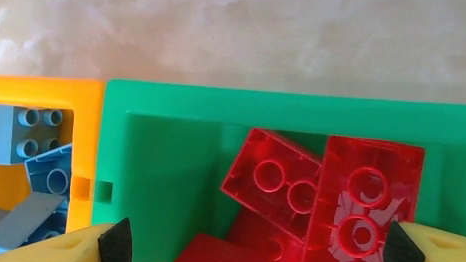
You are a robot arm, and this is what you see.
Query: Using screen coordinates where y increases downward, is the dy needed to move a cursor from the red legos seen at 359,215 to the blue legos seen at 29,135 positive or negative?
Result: Negative
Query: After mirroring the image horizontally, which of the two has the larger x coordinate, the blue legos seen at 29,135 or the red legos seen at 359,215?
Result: The blue legos
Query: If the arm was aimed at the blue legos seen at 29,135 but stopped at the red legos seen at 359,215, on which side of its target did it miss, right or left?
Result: Right
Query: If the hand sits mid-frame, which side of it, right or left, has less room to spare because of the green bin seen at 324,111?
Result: Right
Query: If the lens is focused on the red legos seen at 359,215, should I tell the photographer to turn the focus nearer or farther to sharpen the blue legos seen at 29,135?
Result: Farther
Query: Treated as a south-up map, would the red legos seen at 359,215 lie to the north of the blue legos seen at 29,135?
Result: Yes
